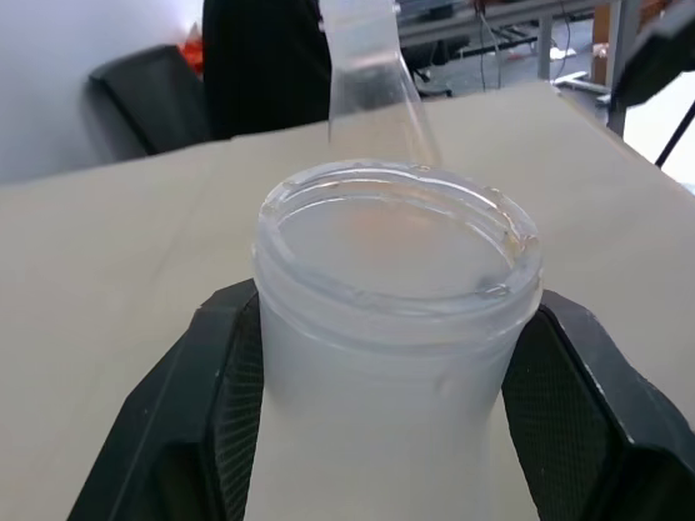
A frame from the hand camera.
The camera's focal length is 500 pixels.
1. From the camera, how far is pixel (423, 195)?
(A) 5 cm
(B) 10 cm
(B) 10 cm
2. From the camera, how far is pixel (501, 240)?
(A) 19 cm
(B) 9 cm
(B) 9 cm
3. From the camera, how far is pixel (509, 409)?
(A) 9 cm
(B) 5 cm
(A) 9 cm
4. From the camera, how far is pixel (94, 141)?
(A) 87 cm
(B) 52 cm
(A) 87 cm
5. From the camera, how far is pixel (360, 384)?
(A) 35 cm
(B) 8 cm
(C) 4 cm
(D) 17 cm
(B) 8 cm
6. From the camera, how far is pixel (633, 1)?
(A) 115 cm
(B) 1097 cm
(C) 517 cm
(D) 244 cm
(A) 115 cm
